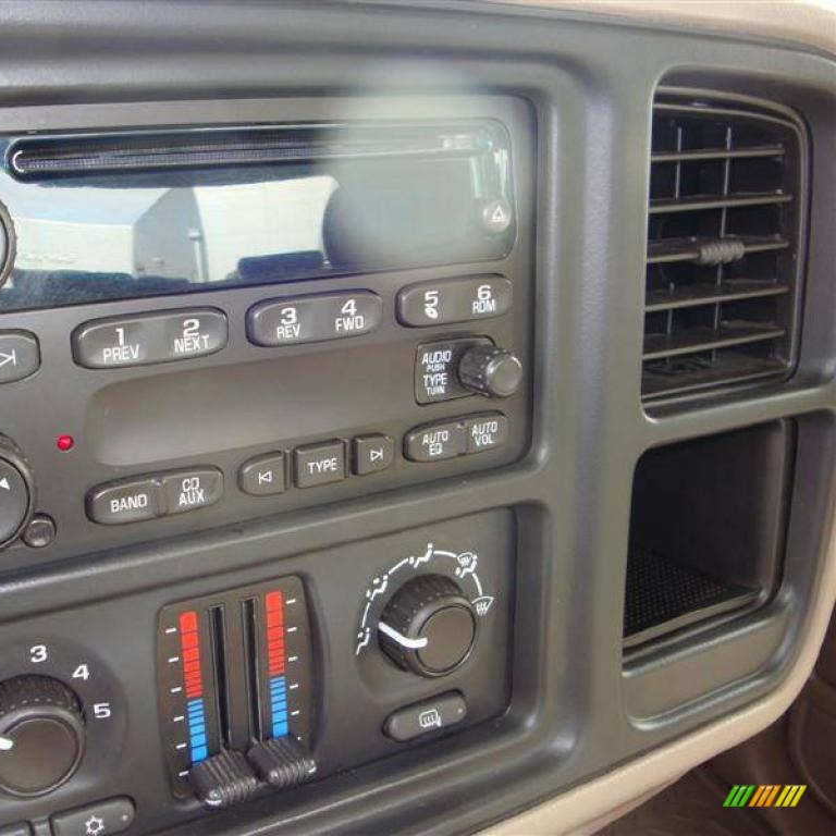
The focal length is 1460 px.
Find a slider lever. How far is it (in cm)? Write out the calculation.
Pixel: (282, 762)
Edges: (247, 753), (317, 771)
Span in pixels = √((317 − 247)² + (771 − 753)²) = 72 px
True span ≈ 1.9 cm
Distance = focal length × true span / span in pixels = 1460 × 1.9 / 72 = 38.5 cm
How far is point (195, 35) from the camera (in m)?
0.339
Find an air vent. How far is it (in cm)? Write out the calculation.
Pixel: (721, 243)
Edges: (713, 388), (729, 100)
Span in pixels = √((729 − 713)² + (388 − 100)²) = 288 px
True span ≈ 9.4 cm
Distance = focal length × true span / span in pixels = 1460 × 9.4 / 288 = 47.7 cm
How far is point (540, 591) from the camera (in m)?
0.436
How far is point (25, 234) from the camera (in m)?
0.345
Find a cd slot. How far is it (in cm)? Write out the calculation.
Pixel: (243, 148)
Edges: (9, 158), (488, 135)
Span in pixels = √((488 − 9)² + (158 − 135)²) = 480 px
True span ≈ 12.0 cm
Distance = focal length × true span / span in pixels = 1460 × 12.0 / 480 = 36.5 cm
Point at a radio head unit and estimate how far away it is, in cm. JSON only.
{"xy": [171, 214], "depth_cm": 36.0}
